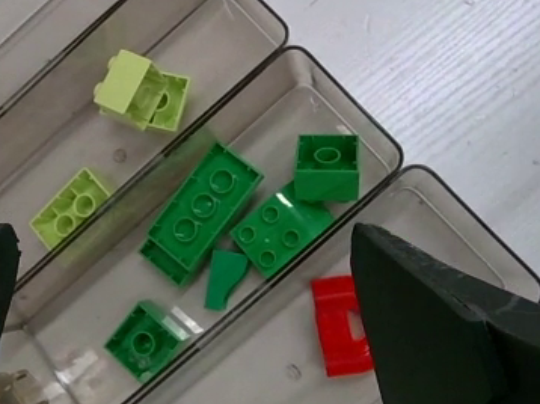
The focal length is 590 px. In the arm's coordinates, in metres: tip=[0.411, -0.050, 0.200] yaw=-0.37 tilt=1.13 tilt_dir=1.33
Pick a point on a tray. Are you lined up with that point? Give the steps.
Tray: at (183, 391)
Where the gripper would land if it went straight down: (275, 269)
Gap right in the picture ≈ -0.057 m
Gap up in the picture ≈ -0.063 m
Picture right, in the arm's axes = (cos(yaw), sin(yaw)) = (cos(-0.37), sin(-0.37)) = (0.932, -0.362)
Picture up, in the arm's axes = (-sin(yaw), cos(yaw)) = (0.362, 0.932)
Move = gap right × picture right + gap up × picture up = -0.057 × (0.932, -0.362) + (-0.063) × (0.362, 0.932) = (-0.076, -0.038) m
New position = tip + move = (0.411, -0.050) + (-0.076, -0.038) = (0.335, -0.088) m
Distance to move = √((-0.076)² + (-0.038)²) = 0.085 m
Lined up (within 0.02 m)? 0.085 ≥ 0.02, so no
